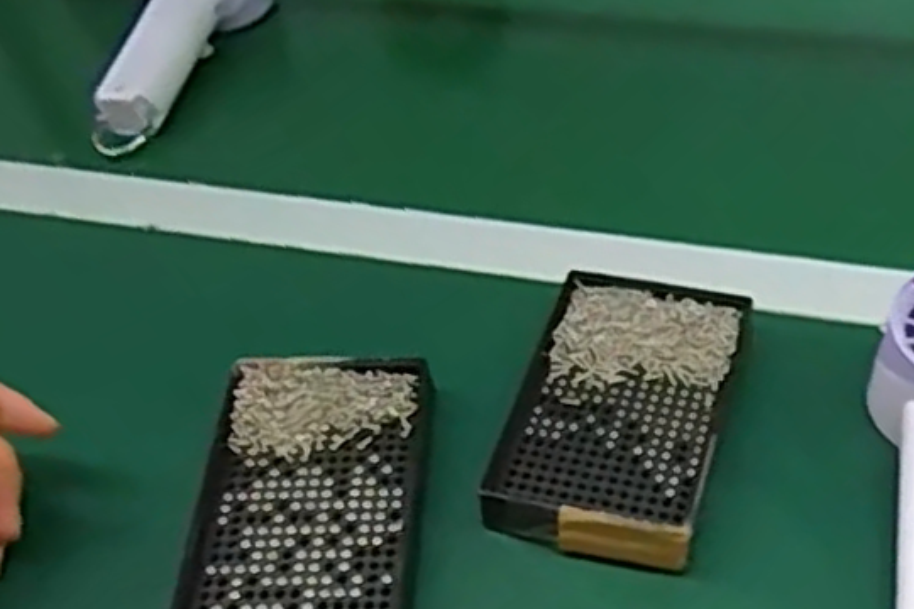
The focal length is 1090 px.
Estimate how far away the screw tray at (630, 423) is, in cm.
47.1
